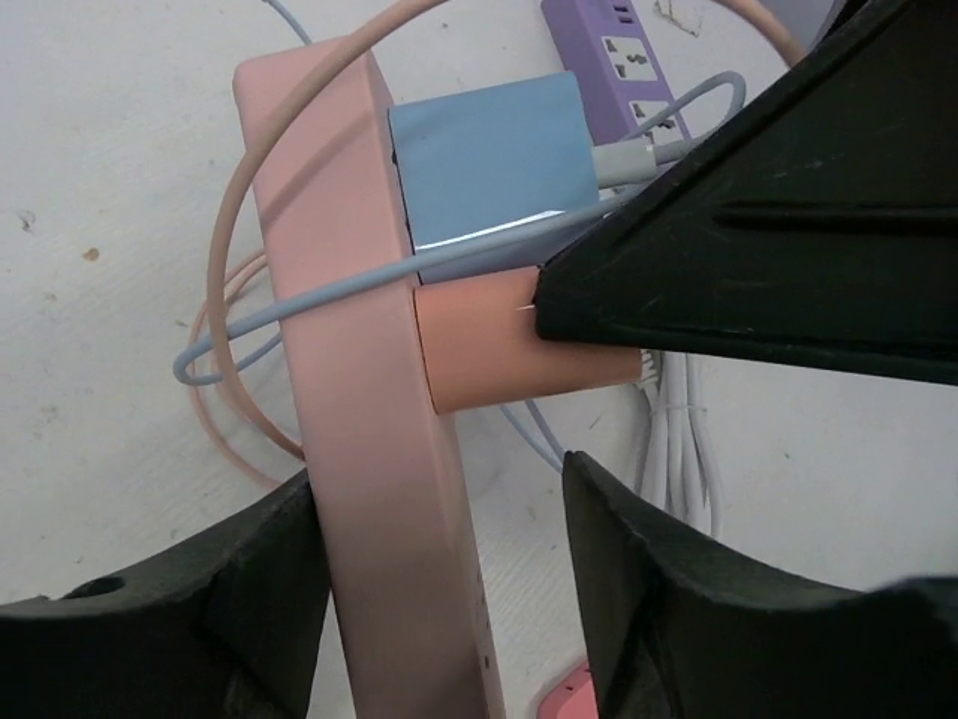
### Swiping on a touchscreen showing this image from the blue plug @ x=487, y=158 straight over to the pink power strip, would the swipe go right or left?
left

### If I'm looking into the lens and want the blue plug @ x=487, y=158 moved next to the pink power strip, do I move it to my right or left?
right

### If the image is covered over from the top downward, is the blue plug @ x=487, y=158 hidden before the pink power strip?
yes

